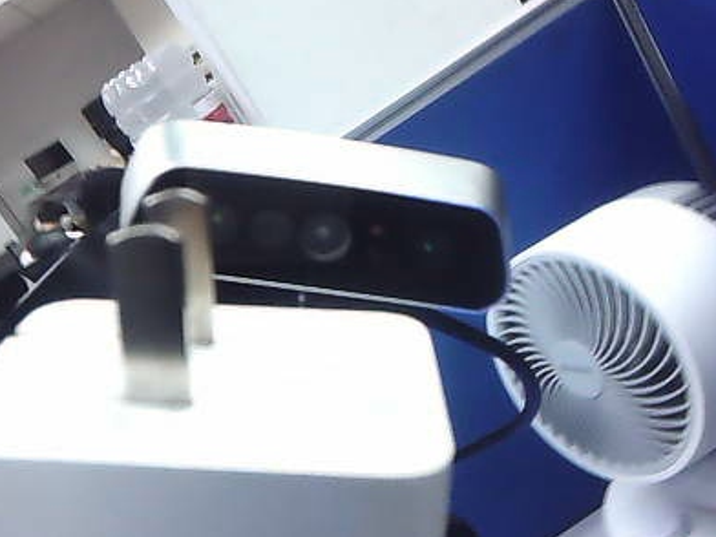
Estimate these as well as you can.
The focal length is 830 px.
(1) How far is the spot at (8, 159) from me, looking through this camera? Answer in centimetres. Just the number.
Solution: 526.7
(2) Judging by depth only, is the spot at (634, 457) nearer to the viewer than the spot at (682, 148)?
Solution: Yes.
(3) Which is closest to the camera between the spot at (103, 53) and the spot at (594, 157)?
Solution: spot at (594, 157)
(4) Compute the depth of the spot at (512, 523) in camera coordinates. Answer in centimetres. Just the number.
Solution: 77.1
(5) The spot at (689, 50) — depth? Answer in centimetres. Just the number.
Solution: 69.9
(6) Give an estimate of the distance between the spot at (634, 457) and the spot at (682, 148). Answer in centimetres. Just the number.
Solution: 30.5
